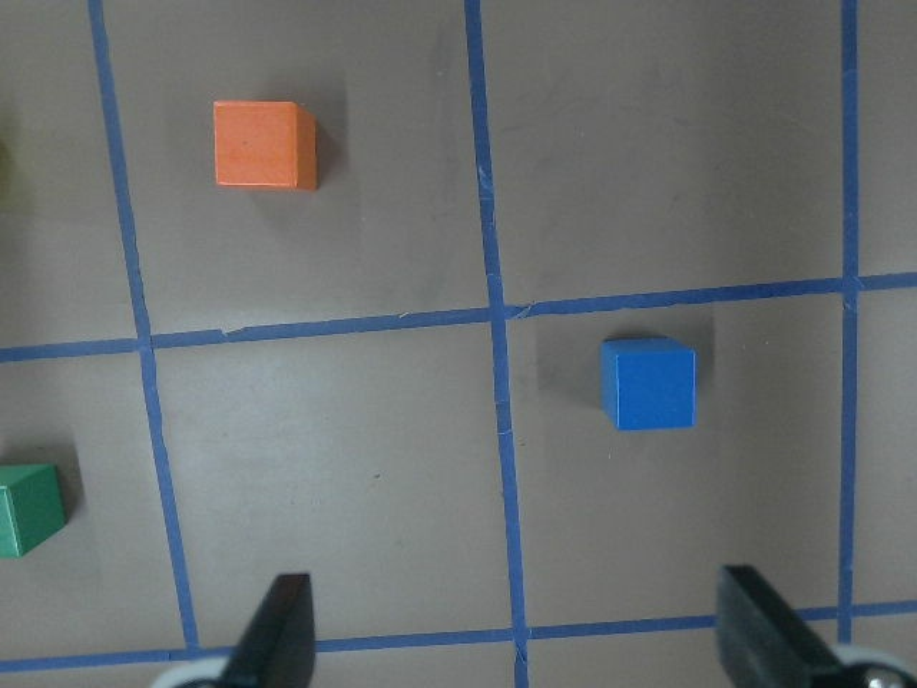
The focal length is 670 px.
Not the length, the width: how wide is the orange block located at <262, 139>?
6.1 cm or so.
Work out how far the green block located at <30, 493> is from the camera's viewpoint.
Roughly 45.5 cm from the viewpoint.
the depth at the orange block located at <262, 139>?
About 39.3 cm.
